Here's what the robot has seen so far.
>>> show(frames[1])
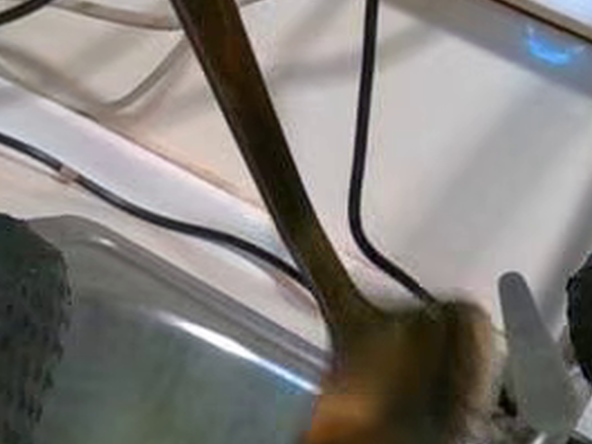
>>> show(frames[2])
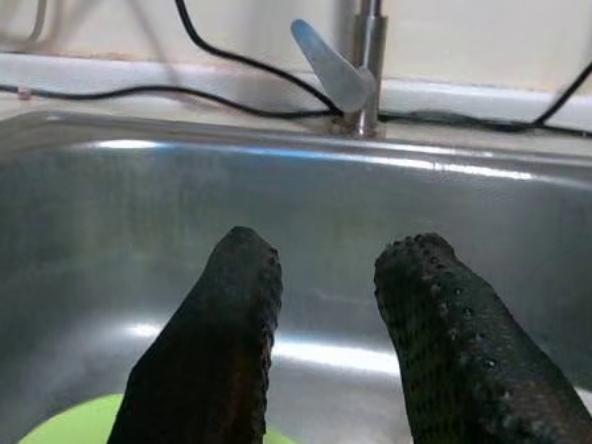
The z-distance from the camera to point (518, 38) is 41.8 cm.
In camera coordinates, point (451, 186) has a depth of 36.2 cm.
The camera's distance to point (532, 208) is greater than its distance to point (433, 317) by 27.8 cm.
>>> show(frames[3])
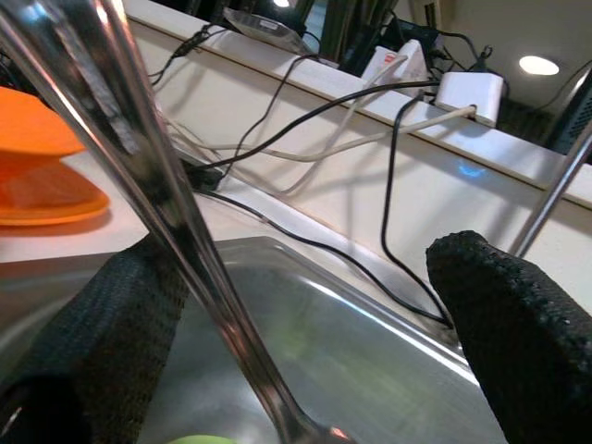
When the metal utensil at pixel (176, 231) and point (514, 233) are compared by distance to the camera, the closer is the metal utensil at pixel (176, 231).
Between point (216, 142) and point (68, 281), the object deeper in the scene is point (216, 142).
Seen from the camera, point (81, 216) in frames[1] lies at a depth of 47.6 cm.
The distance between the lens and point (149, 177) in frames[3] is 6.1 cm.
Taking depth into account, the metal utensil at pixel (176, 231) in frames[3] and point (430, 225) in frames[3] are 44.1 cm apart.
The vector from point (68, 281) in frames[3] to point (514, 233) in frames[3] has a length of 44.1 cm.
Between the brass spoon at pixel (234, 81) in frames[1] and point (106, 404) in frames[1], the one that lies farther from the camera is point (106, 404) in frames[1].
